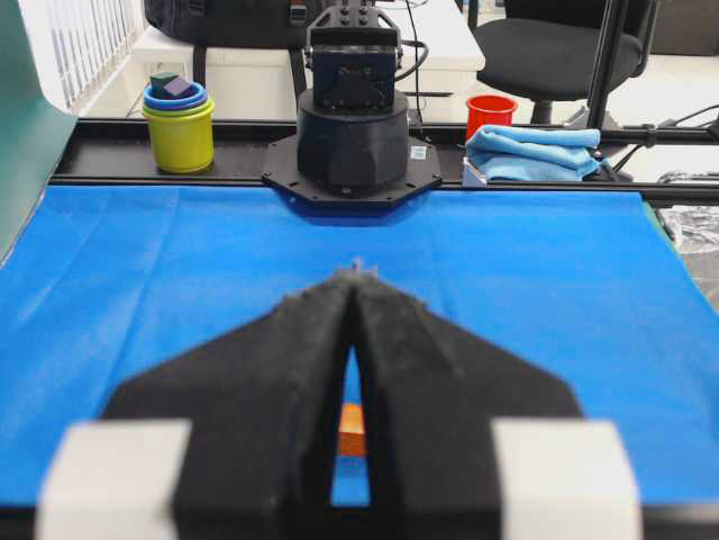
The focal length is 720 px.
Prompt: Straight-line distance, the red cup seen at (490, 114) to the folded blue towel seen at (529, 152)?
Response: 9.1 cm

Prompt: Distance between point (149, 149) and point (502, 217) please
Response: 42.4 cm

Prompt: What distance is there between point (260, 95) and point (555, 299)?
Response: 129.4 cm

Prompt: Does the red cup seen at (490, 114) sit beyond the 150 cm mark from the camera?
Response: No

